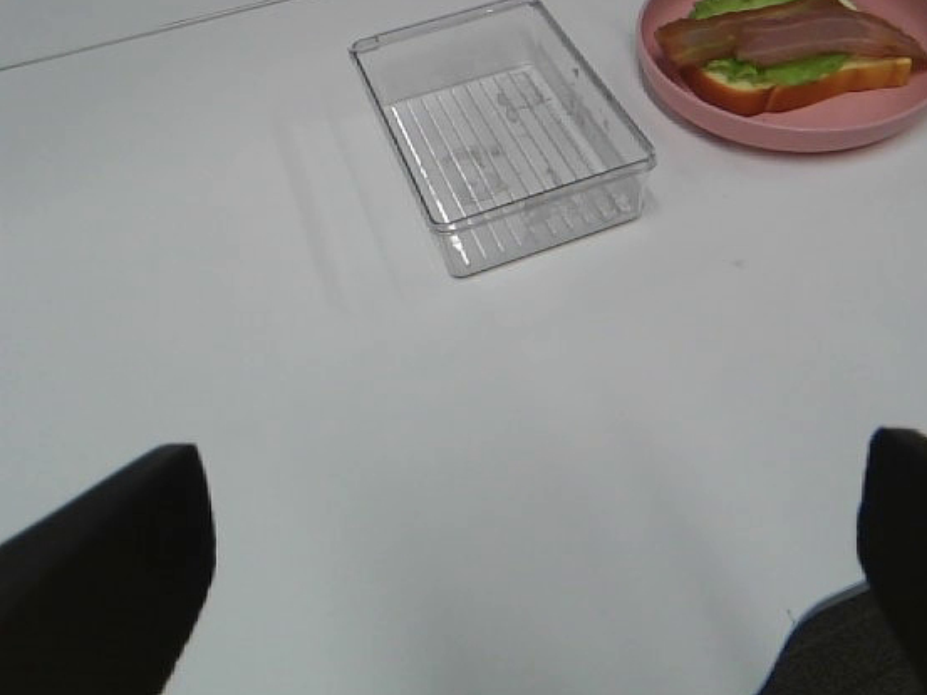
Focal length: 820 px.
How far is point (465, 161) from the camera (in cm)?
53.7
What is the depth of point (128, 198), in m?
0.531
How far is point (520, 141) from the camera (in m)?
0.548
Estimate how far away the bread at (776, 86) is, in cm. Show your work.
Real size ≈ 14.1 cm
Endpoints: (694, 92), (908, 79)
Size in pixels = √((908 - 694)² + (92 - 79)²) = 214 px
Depth = focal length · real size / size in pixels = 820 · 14.1 / 214 = 54.0 cm
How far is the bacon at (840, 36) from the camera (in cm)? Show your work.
Real size ≈ 11.3 cm
Endpoints: (738, 36), (909, 36)
Size in pixels = 909 - 738 = 171 px
Depth = focal length · real size / size in pixels = 820 · 11.3 / 171 = 54.2 cm
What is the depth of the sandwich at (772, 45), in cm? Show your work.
Real size ≈ 14.5 cm
Endpoints: (674, 67), (885, 20)
Size in pixels = √((885 - 674)² + (67 - 20)²) = 216 px
Depth = focal length · real size / size in pixels = 820 · 14.5 / 216 = 55.0 cm
